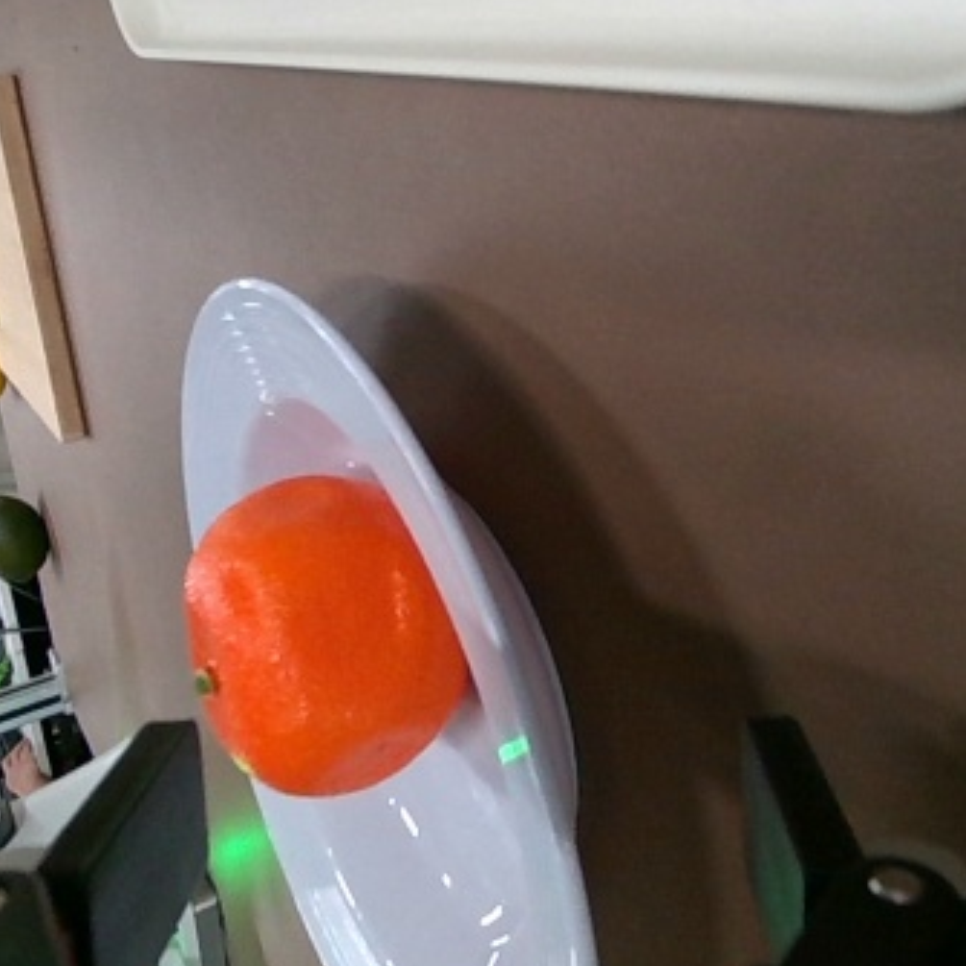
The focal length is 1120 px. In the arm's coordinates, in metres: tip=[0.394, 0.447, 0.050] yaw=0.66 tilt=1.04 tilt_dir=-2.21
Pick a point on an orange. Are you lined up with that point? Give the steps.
Orange: at (330, 664)
Where the gripper would land if lowered vertically: (728, 643)
Error right in the picture ≈ -0.077 m
Error up in the picture ≈ -0.034 m
Picture right, in the arm's axes = (cos(yaw), sin(yaw)) = (cos(0.66), sin(0.66)) = (0.790, 0.613)
Picture up, in the arm's axes = (-sin(yaw), cos(yaw)) = (-0.613, 0.790)
Move = error right × picture right + error up × picture up = -0.077 × (0.790, 0.613) + (-0.034) × (-0.613, 0.790) = (-0.040, -0.074) m
New position = tip + move = (0.394, 0.447) + (-0.040, -0.074) = (0.354, 0.373) m
Distance to move = √((-0.040)² + (-0.074)²) = 0.084 m
Lined up (within 0.02 m)? 0.084 ≥ 0.02, so no
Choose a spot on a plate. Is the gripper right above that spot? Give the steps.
Plate: at (433, 880)
Where the gripper would land if lowered vertically: (728, 643)
Error right in the picture ≈ -0.091 m
Error up in the picture ≈ -0.123 m
Picture right, in the arm's axes = (cos(yaw), sin(yaw)) = (cos(0.66), sin(0.66)) = (0.790, 0.613)
Picture up, in the arm's axes = (-sin(yaw), cos(yaw)) = (-0.613, 0.790)
Move = error right × picture right + error up × picture up = -0.091 × (0.790, 0.613) + (-0.123) × (-0.613, 0.790) = (0.004, -0.153) m
New position = tip + move = (0.394, 0.447) + (0.004, -0.153) = (0.398, 0.294) m
Distance to move = √(0.004² + (-0.153)²) = 0.153 m
Lined up (within 0.02 m)? 0.153 ≥ 0.02, so no
